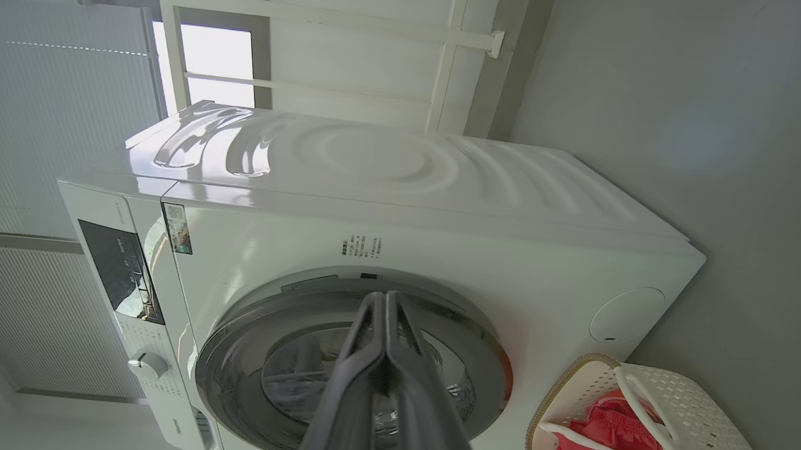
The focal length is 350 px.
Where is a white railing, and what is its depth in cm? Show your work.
Pixel: (448, 34)
Edges: (169, 62), (452, 62)
Span in pixels = 452 - 169 = 283 px
True span ≈ 89.9 cm
Depth = focal length · true span / span in pixels = 350 · 89.9 / 283 = 111.2 cm
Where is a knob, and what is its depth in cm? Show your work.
Pixel: (147, 364)
Edges: (130, 357), (163, 373)
Span in pixels = √((163 - 130)² + (373 - 357)²) = 37 px
True span ≈ 5.6 cm
Depth = focal length · true span / span in pixels = 350 · 5.6 / 37 = 53.0 cm
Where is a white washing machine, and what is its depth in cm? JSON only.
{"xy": [260, 214], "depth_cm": 39.8}
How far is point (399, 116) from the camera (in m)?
1.265
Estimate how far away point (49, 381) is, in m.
2.041
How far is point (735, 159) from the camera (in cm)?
42.2
